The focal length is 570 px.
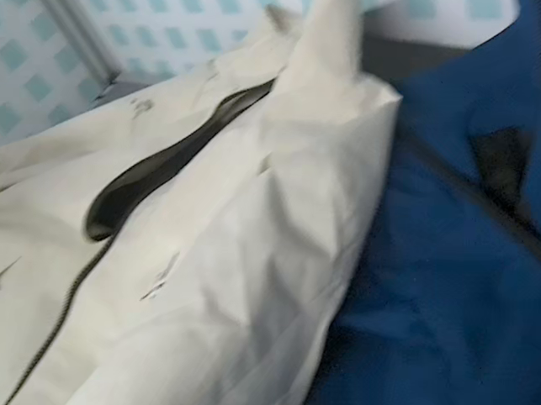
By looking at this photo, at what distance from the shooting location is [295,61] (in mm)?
435

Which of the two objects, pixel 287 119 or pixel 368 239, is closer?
pixel 368 239

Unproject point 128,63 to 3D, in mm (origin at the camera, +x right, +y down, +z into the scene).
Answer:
(-204, -190, 898)

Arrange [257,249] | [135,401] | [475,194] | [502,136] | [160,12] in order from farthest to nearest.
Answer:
[160,12] → [502,136] → [475,194] → [257,249] → [135,401]

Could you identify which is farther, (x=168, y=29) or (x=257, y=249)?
(x=168, y=29)

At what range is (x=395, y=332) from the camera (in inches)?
12.86

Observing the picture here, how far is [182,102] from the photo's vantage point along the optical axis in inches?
21.64

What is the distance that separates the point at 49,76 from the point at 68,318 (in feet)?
1.500

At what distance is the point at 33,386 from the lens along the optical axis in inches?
19.29

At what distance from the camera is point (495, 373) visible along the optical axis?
0.243 meters

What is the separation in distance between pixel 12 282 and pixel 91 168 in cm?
15.2

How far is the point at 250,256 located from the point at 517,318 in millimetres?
146

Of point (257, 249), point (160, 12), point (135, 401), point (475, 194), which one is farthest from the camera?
point (160, 12)

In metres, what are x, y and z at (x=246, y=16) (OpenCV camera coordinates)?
(-0.022, -0.197, 0.676)

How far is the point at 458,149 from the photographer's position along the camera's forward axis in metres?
0.396

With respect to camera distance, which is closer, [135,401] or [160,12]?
[135,401]

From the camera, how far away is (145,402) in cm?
26.2

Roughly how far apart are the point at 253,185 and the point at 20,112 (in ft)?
1.953

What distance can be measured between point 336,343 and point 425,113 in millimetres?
179

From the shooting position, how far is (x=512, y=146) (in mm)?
392

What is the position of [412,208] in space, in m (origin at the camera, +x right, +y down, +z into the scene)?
(0.097, 0.004, 0.370)

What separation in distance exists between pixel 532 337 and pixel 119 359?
197mm

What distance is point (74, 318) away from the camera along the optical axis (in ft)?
1.673
